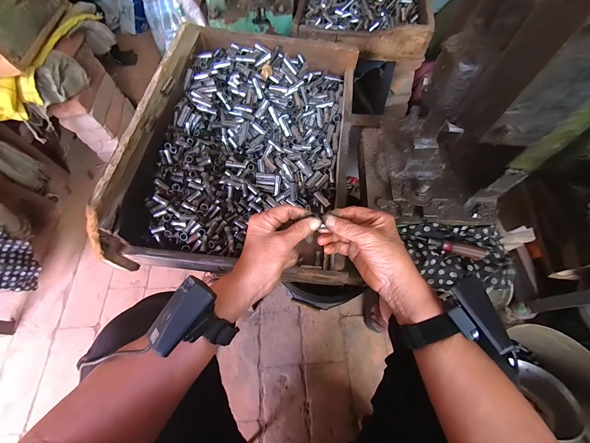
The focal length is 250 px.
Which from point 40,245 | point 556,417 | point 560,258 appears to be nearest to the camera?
point 560,258

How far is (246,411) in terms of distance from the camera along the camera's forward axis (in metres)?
0.66

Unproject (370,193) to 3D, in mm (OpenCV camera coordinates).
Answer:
(136, -51, 458)

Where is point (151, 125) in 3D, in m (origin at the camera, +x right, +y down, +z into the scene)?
(-0.233, -0.156, 0.414)

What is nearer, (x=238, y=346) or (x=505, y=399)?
(x=505, y=399)

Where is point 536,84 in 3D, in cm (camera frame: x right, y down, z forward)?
(20.5, -11.6, 21.6)

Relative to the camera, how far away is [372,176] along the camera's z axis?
0.48 m

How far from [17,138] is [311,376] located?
1129mm

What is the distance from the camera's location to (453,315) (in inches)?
10.02

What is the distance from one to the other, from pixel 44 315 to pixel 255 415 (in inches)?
26.95

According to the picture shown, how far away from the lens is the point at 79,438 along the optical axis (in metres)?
0.21

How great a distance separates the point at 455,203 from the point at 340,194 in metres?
0.20

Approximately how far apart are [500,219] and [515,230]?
0.04 m

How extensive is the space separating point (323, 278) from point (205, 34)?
0.56 m

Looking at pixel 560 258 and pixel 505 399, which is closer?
pixel 505 399

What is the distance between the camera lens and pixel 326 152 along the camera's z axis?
516mm

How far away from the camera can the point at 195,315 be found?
0.24m

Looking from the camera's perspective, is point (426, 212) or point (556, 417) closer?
point (426, 212)

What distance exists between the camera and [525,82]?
0.22m

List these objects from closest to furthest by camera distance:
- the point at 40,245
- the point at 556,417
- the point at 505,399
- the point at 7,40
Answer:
the point at 505,399, the point at 556,417, the point at 7,40, the point at 40,245

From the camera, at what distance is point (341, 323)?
75.1 centimetres

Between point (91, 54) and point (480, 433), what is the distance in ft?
4.38

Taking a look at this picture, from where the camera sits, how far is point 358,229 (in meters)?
0.31
